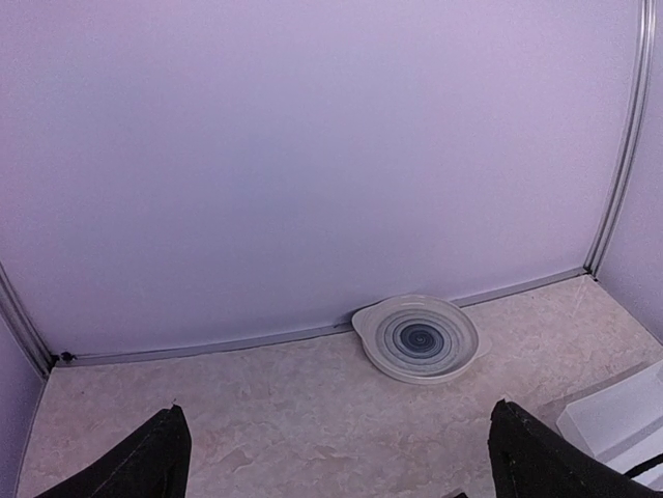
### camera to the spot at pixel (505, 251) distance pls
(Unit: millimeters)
~646 mm.

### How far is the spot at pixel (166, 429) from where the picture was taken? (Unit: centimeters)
~8.5 cm.

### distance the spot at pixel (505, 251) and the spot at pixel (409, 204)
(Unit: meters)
~0.247 m.

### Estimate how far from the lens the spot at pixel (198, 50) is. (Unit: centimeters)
~36.4 cm.

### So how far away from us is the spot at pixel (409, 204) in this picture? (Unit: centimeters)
~54.1 cm.

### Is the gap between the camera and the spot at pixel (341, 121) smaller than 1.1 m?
Yes.

